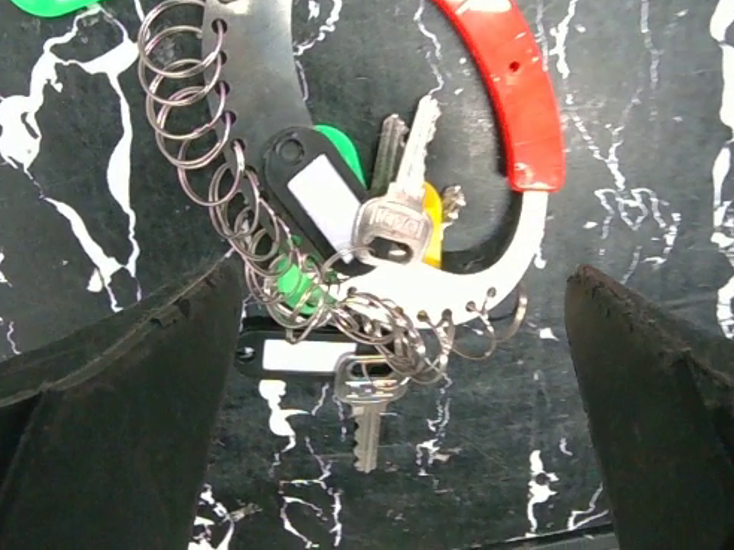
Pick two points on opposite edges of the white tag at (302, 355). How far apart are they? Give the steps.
True size ~ 2.5 cm
Endpoints: (263, 354), (339, 357)
Apparent size = sqrt((339 - 263)**2 + (357 - 354)**2) = 76 px
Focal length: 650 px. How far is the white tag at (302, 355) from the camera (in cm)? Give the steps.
Distance from the camera = focal length * true size / apparent size = 650 * 2.5 / 76 = 21.4 cm
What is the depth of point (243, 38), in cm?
17.4
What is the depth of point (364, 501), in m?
0.243
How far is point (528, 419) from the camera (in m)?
0.242
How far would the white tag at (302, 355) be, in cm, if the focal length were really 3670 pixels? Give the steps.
Distance from the camera = focal length * true size / apparent size = 3670 * 2.5 / 76 = 120.7 cm
